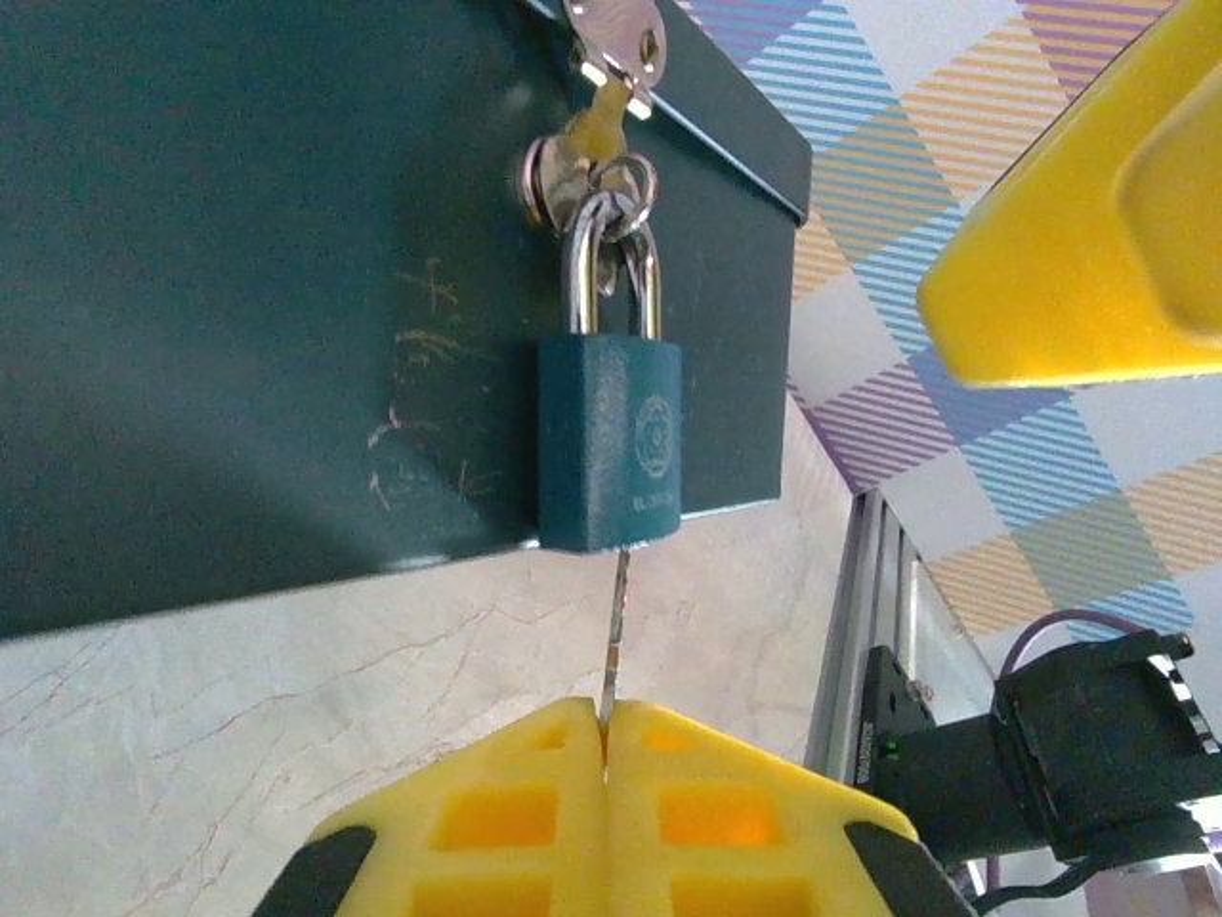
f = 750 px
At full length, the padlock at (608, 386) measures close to 4.1 cm.
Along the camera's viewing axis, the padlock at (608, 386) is 8.1 cm out.
